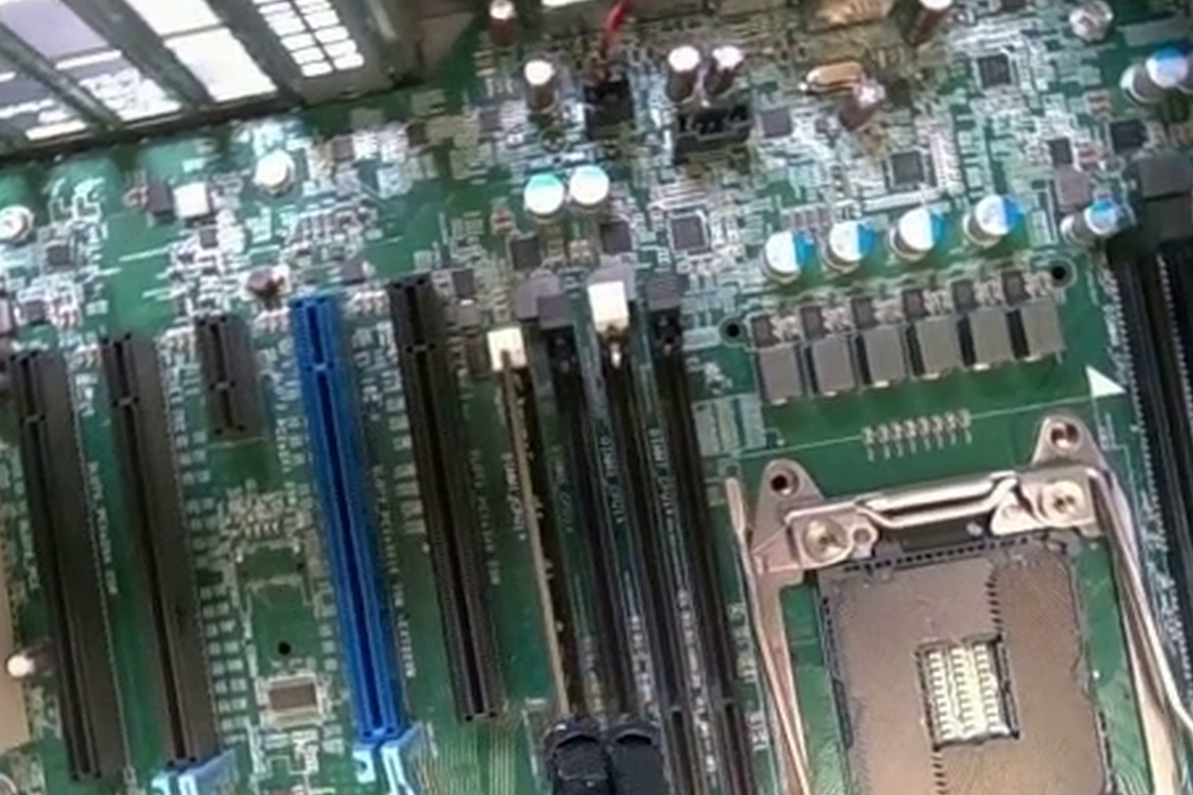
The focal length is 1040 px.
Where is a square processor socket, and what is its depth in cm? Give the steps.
Position in the image: (959, 651)
Endpoints: (844, 717), (1085, 677)
Size in the image = √((1085 - 844)² + (717 - 677)²) = 244 px
Physical size ≈ 4.8 cm
Distance = focal length × physical size / size in the image = 1040 × 4.8 / 244 = 20.5 cm
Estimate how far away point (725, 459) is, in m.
0.21
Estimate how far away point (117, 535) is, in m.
0.22
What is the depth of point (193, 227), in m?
0.22
